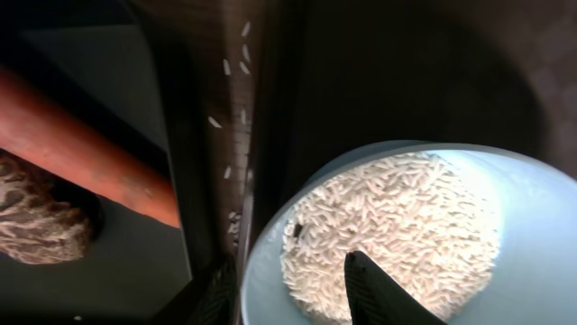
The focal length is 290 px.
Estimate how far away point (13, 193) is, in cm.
12.2
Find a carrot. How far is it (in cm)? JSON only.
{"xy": [45, 135], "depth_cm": 11.3}
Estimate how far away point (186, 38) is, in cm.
11.7
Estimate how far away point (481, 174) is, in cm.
11.8
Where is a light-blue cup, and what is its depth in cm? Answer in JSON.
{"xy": [527, 297], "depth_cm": 11.5}
